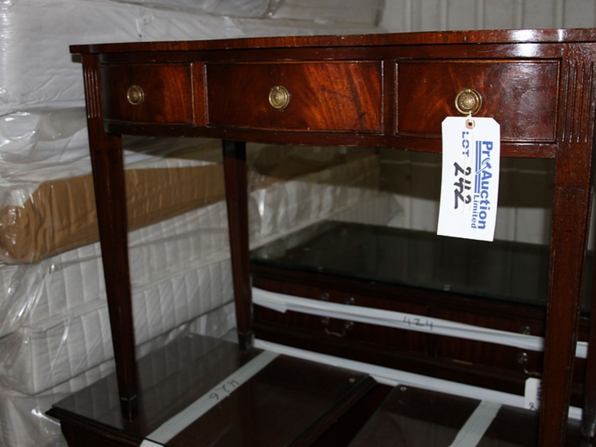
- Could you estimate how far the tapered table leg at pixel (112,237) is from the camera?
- 6.2 ft
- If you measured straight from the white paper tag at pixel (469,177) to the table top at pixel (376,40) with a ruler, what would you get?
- 0.8 ft
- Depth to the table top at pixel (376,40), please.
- 5.0 ft
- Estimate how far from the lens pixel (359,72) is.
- 5.2 ft
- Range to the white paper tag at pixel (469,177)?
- 5.0 ft
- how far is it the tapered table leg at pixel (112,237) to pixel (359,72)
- 2.0 ft
